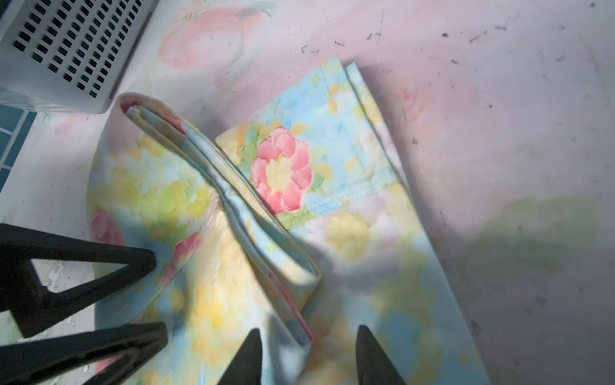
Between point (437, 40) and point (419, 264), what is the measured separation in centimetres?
12.7

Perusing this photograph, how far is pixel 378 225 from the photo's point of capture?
114 mm

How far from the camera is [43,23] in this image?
0.827 ft

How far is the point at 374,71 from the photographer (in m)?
0.161

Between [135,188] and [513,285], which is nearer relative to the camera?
[513,285]

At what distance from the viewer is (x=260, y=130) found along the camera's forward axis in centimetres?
15.5

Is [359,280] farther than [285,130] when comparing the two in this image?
No

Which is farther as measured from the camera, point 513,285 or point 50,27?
point 50,27

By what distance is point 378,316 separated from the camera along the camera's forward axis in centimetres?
11.0

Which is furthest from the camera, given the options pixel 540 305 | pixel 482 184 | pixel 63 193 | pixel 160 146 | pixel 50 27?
pixel 63 193

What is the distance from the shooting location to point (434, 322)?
102 mm

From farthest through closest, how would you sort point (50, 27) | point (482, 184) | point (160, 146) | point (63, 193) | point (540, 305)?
point (63, 193)
point (50, 27)
point (160, 146)
point (482, 184)
point (540, 305)

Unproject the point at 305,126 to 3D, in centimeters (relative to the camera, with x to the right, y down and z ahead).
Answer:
(-0.1, -3.6, 14.1)

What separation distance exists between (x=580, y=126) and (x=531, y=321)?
0.082 meters

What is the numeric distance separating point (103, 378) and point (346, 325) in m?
0.104

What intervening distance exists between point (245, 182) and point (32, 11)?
0.304 metres

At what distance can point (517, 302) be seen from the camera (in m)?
0.097

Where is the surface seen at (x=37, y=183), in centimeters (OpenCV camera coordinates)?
(-41.6, -1.3, 36.3)

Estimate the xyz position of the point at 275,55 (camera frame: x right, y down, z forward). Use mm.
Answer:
(-28, -111, 211)

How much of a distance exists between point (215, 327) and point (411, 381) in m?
0.093

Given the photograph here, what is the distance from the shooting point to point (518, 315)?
0.095 m

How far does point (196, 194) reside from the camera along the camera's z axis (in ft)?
0.468

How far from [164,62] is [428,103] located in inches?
12.19
